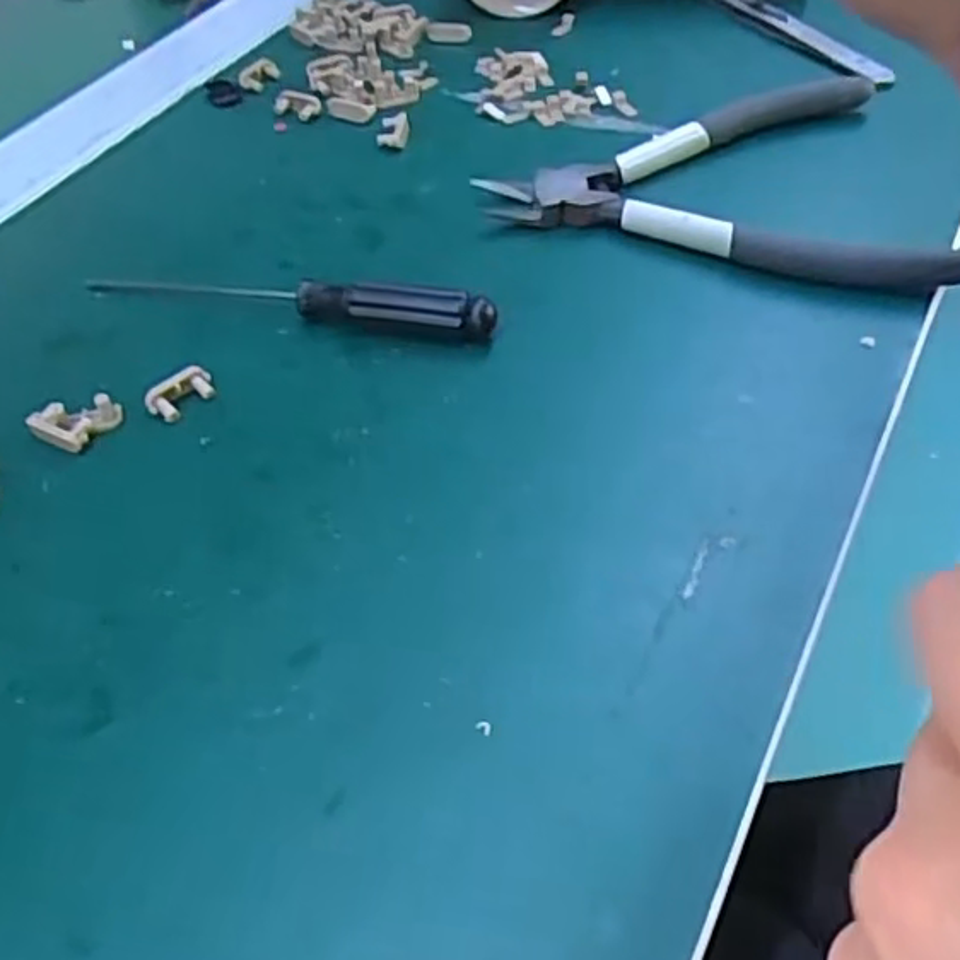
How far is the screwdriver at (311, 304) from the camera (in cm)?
30.0
